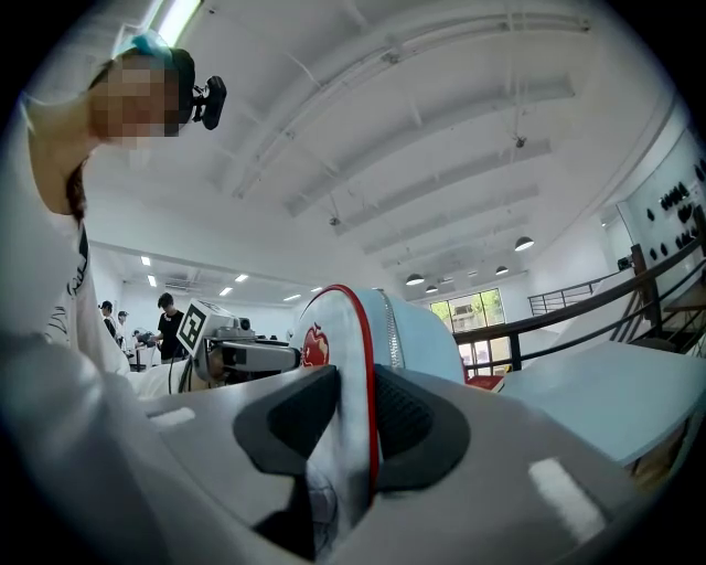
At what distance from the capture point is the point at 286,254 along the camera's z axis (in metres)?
3.441

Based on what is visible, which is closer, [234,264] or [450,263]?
[234,264]

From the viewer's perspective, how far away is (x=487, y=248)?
221.34 inches

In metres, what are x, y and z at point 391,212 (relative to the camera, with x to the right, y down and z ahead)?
(0.969, -1.812, 4.052)

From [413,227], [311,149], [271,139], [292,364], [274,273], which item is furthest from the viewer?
[413,227]

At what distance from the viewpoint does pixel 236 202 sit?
2.404 m

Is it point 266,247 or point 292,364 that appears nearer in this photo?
point 292,364

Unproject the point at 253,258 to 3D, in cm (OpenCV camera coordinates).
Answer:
(-183.5, -44.1, 278.1)

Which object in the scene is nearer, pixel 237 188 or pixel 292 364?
pixel 292 364

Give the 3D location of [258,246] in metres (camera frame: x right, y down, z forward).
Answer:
(-1.778, -0.681, 2.861)

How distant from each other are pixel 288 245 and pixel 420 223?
381.2cm

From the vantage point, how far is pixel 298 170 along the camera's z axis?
2.479m

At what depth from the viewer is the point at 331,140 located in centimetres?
206.4

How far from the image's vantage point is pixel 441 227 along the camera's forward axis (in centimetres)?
459.6

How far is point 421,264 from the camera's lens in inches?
265.48

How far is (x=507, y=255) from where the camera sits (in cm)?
566.6

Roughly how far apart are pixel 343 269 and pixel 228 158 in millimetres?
3815

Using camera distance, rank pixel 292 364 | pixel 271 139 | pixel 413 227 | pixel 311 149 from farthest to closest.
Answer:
pixel 413 227, pixel 311 149, pixel 271 139, pixel 292 364

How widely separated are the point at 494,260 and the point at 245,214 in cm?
878.7

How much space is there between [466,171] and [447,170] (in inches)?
17.36

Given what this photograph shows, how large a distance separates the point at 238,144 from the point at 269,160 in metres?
0.487

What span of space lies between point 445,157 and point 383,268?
15.442ft

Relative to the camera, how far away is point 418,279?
15.167ft
